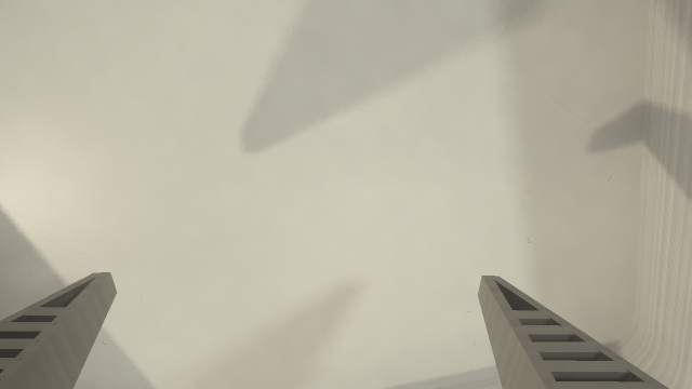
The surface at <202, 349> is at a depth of 16.5 cm.
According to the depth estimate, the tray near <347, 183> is 12.9 cm from the camera.
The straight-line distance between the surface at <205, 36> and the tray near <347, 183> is 5.3 cm.
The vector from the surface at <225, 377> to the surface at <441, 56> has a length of 14.1 cm.
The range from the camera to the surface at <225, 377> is 17.4 cm.
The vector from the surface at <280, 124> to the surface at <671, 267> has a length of 11.6 cm.
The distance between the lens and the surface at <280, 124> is 12.0 cm.
